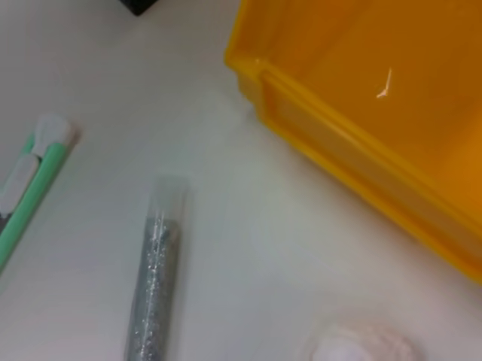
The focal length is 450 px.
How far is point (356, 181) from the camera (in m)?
0.18
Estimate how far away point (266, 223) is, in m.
0.21
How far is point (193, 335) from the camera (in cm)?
19.5
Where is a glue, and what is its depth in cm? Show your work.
Pixel: (154, 286)
Edge pixels: (139, 267), (177, 272)
Size in pixels = √((177 - 139)² + (272 - 267)²) = 38 px
Real size ≈ 1.7 cm
Depth = focal length × real size / size in pixels = 450 × 1.7 / 38 = 20.1 cm
